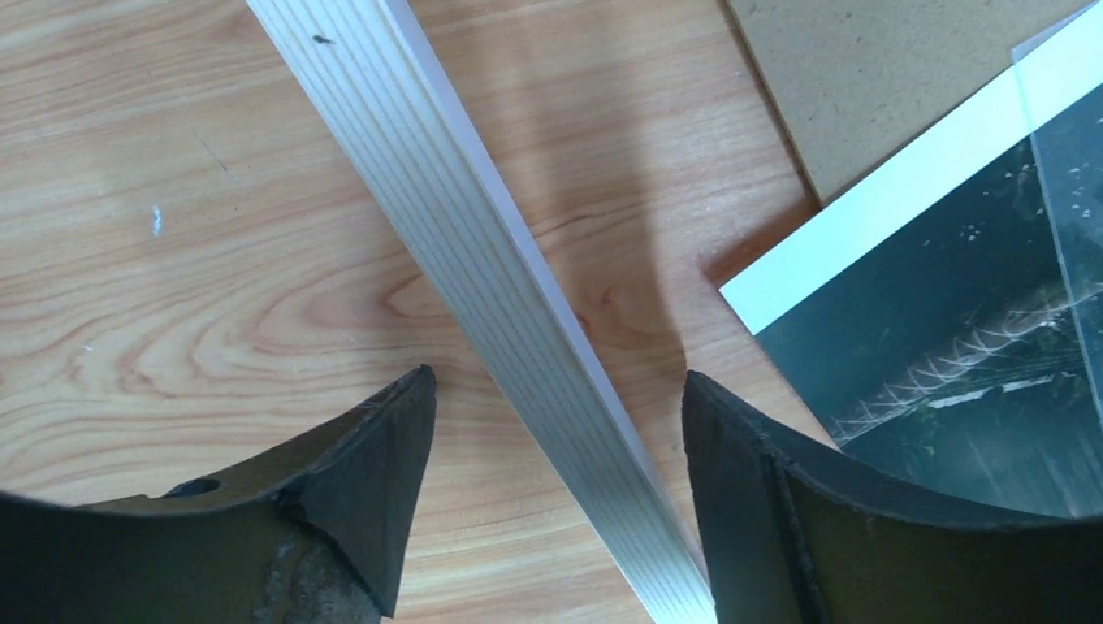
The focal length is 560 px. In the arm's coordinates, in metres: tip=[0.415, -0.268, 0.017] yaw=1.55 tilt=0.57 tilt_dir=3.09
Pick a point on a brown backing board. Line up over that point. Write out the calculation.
Brown backing board: pixel (870, 64)
Where the gripper would land: (556, 378)
Gap right in the image ≈ 0.069 m
Gap up in the image ≈ 0.079 m
Image right, in the arm's axes = (cos(yaw), sin(yaw)) = (cos(1.55), sin(1.55)) = (0.021, 1.000)
Image up, in the arm's axes = (-sin(yaw), cos(yaw)) = (-1.000, 0.021)
Move = gap right · image right + gap up · image up = 0.069 · (0.021, 1.000) + 0.079 · (-1.000, 0.021) = (-0.078, 0.071) m
Goal = tip + move = (0.415, -0.268) + (-0.078, 0.071) = (0.337, -0.197) m
Length of the move = √((-0.078)² + 0.071²) = 0.105 m
Lined up before the move (within 0.02 m)? 0.105 ≥ 0.02, so no
